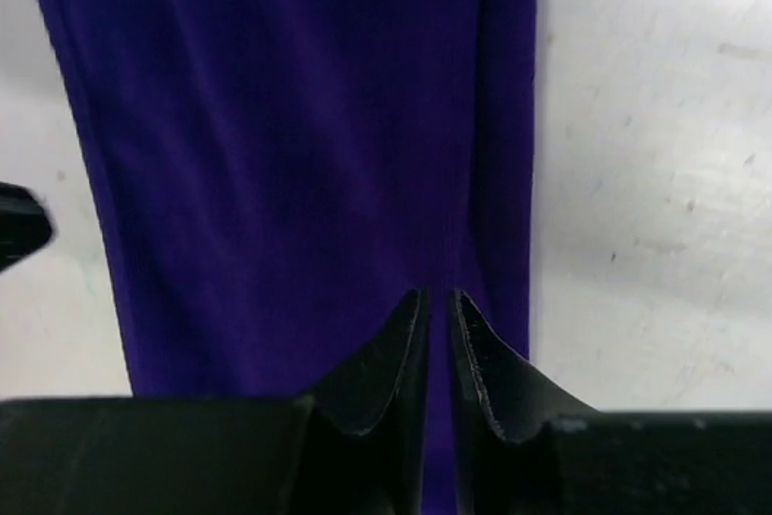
Prompt: how far is the purple towel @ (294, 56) off the gripper centerline, left or right? Tell me briefly.
Response: 4.2 centimeters left, approximately.

